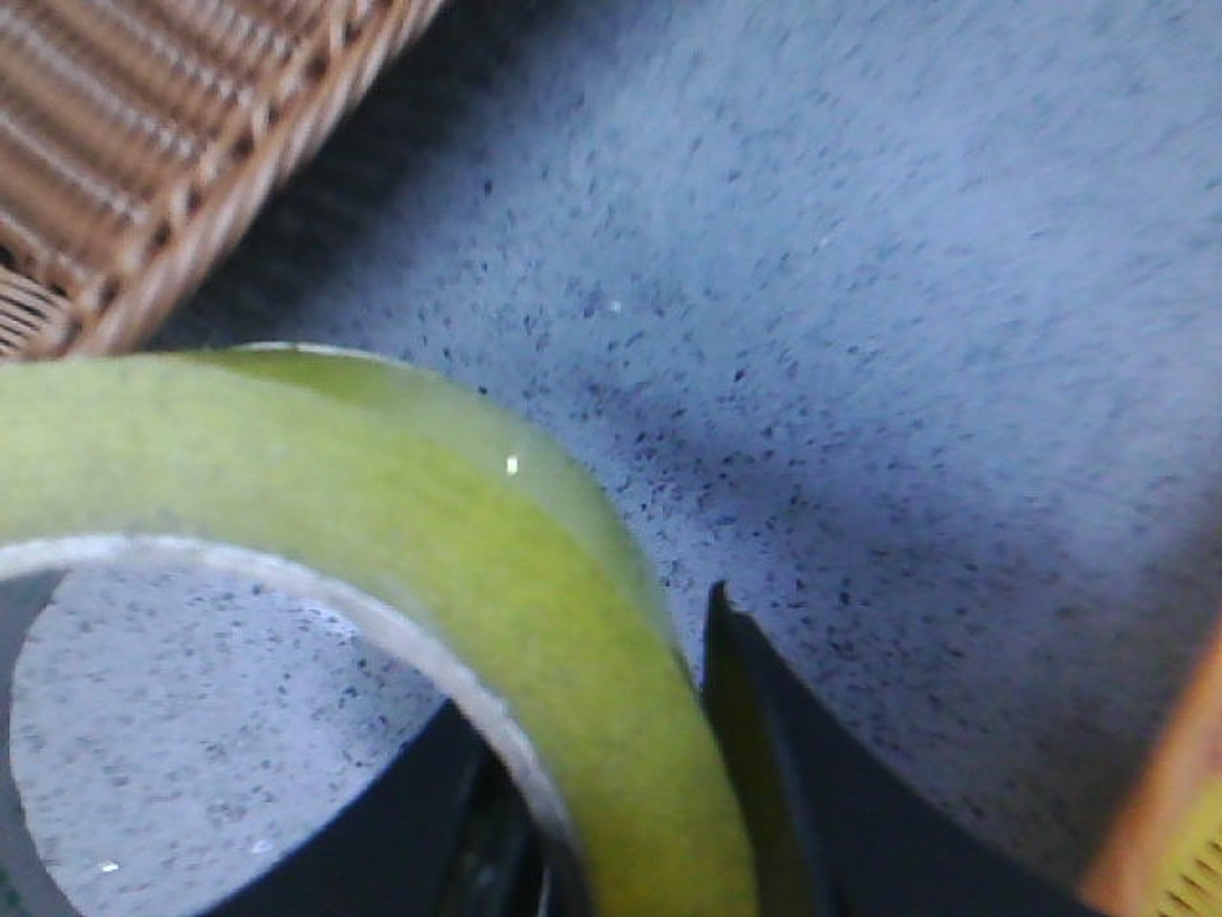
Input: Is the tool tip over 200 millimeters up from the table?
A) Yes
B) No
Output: B) No
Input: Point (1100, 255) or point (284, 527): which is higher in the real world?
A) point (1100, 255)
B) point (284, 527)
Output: B) point (284, 527)
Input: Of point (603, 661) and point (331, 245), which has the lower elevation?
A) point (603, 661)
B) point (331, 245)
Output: B) point (331, 245)
